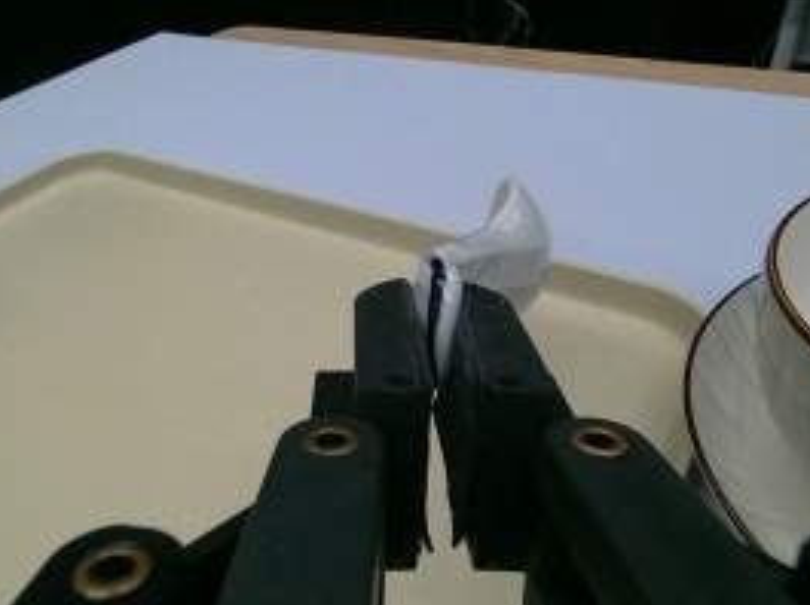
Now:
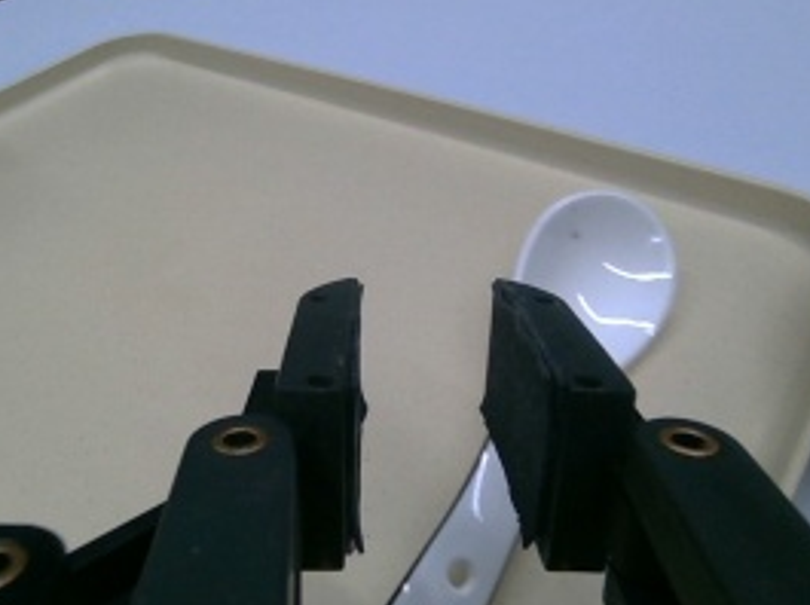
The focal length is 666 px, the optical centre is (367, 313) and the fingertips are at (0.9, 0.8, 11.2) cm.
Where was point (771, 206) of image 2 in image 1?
[642, 299]
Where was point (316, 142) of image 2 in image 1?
[256, 252]
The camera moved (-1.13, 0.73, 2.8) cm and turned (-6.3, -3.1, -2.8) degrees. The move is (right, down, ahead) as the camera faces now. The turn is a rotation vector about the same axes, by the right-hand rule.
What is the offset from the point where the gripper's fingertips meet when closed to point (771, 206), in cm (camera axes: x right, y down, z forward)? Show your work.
Match in image 1: (642, 299)
Lens distortion: small
Corrected for the turn = (642, 299) rotated by (6.3, 3.1, 2.8) degrees = (690, 239)
Shift in x = 690 − 771 = -81 px
Pixels from centre = 690 − 367 = 323 px
Depth = (focal length × move right − pixels from centre × move ahead) / shift = (666 × (-1.13) − 323 × 2.8) / (-81) = (-752.58 − 904.4) / (-81) = -1656.98 / (-81) = 20.5 cm
Right of the camera ≈ 12.6 cm
Down from the camera ≈ -3.3 cm
From the fingertips = (right, down, depth) − fingertips = (12.6, -3.3, 20.5) − (0.9, 0.8, 11.2) = (11.7, -4.1, 9.3) cm
Between the fingers? no
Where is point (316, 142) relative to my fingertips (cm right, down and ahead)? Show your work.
Match in image 1: (256, 252)
Lens distortion: small
Corrected for the turn = (256, 252) rotated by (6.3, 3.1, 2.8) degrees = (296, 173)
Shift in y = 173 − 142 = 31 px
Pixels from centre = 173 − 313 = -140 px
Depth = (focal length × move down − pixels from centre × move ahead) / shift = (666 × 0.73 − (-140) × 2.8) / 31 = (486.18 − (-392)) / 31 = 878.18 / 31 = 28.3 cm
Right of the camera = (x − centre x) × depth / focal length = (316 − 367) × 28.3 / 666 = -2.2 cm
Down from the camera = (y − centre y) × depth / focal length = (142 − 313) × 28.3 / 666 = -7.3 cm
From the fingertips = (right, down, depth) − fingertips = (-2.2, -7.3, 28.3) − (0.9, 0.8, 11.2) = (-3.1, -8.1, 17.1) cm
Between the fingers? no
